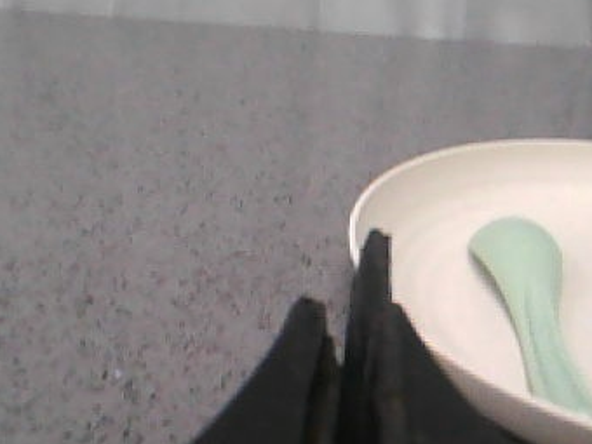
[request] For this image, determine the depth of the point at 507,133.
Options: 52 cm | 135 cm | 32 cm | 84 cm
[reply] 52 cm
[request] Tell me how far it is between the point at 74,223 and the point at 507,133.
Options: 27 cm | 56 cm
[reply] 27 cm
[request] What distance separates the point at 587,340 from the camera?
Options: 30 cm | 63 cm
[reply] 30 cm
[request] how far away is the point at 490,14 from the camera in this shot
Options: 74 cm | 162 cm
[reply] 74 cm
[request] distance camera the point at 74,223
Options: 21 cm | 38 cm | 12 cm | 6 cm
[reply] 38 cm
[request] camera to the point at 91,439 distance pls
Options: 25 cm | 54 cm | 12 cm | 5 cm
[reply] 25 cm
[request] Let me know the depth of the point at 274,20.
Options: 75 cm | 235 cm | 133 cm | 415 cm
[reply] 75 cm
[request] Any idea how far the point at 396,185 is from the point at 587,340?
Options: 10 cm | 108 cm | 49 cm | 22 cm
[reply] 10 cm
